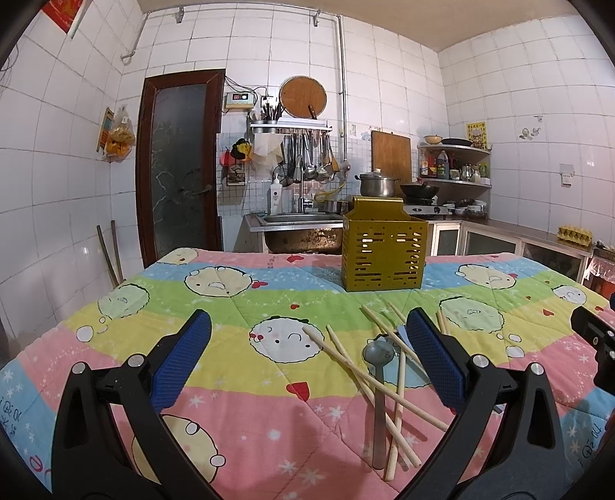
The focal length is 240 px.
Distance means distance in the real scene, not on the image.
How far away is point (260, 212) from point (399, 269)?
138.6 cm

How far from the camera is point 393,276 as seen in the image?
416 mm

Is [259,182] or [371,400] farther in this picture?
[259,182]

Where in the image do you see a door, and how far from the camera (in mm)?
[178, 164], 1443 mm

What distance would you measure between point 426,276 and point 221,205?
1.455 m

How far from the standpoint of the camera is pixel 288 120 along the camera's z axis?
153.5 centimetres

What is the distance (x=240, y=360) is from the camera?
0.764ft

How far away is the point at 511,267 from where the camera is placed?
18.00 inches

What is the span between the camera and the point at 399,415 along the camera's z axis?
5.96 inches

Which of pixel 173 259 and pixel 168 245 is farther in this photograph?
pixel 168 245

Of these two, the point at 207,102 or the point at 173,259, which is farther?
the point at 207,102

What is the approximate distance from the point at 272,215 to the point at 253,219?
8.88 inches

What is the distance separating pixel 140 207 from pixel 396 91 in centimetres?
240.3

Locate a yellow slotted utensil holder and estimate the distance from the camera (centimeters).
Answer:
(384,252), 40.5 centimeters

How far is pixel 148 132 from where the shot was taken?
129.9 centimetres

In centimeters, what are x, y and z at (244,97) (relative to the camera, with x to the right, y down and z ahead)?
(-44.5, -104.6, 141.2)

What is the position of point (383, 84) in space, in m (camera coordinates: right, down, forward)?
(0.700, -1.467, 1.737)

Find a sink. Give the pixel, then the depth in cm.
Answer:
[296, 227], 116.1 cm

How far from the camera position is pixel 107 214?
50.28 inches

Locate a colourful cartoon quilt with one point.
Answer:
(215, 319)

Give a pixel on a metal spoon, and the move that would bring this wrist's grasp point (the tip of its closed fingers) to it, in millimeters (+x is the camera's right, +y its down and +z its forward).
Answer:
(379, 360), offset (79, 92, 102)

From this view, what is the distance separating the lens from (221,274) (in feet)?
1.552
